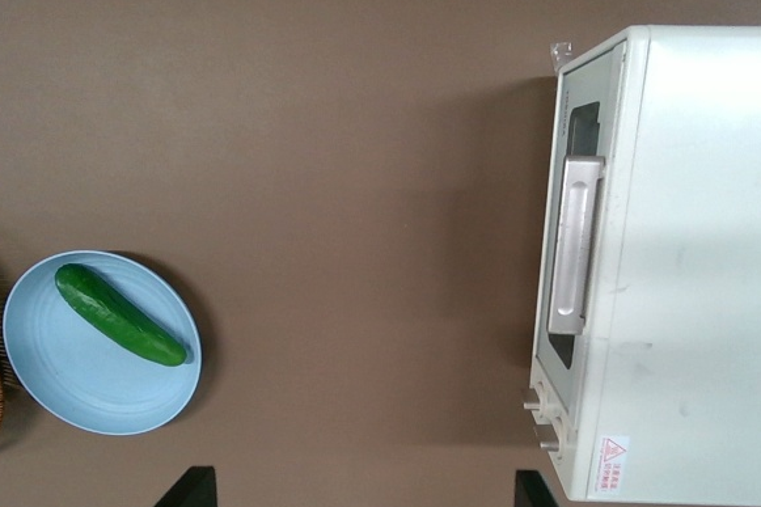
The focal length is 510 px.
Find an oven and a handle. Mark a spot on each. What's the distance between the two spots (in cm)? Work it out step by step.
Oven: pixel (702, 271), depth ≈ 35.7 cm
Handle: pixel (573, 244), depth ≈ 36.9 cm
Difference across the image ≈ 9.1 cm
Depth difference = 36.9 - 35.7 = 1.2 cm
Total distance = √(difference across the image² + depth difference²) = √(9.1² + 1.2²) = 9.2 cm
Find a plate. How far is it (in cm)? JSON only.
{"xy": [75, 375], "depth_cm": 60.1}
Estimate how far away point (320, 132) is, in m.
0.532
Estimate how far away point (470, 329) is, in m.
0.593
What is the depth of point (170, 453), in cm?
63.9
